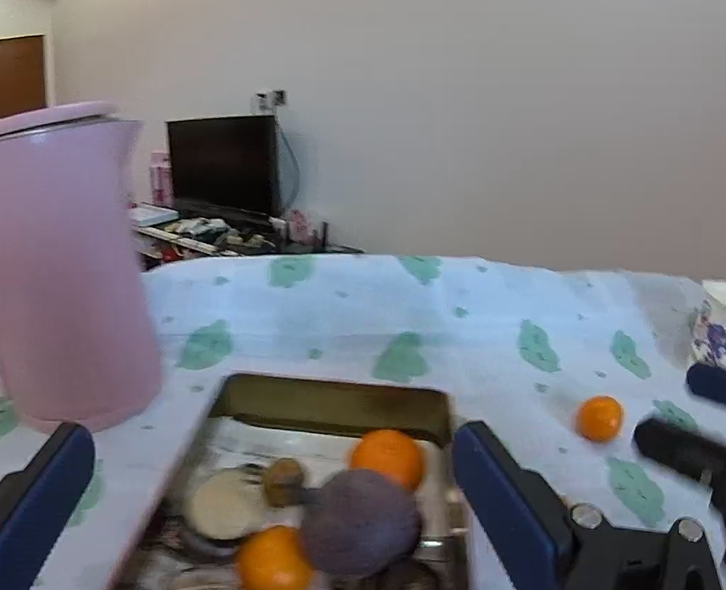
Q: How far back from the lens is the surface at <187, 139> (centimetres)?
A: 191.2
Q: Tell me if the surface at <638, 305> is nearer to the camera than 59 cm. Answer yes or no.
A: yes
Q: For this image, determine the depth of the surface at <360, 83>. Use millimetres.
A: 1505
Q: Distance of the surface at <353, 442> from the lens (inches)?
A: 11.0
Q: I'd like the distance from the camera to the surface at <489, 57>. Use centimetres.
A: 122.7
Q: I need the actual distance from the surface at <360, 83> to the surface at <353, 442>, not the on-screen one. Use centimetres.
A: 151.9
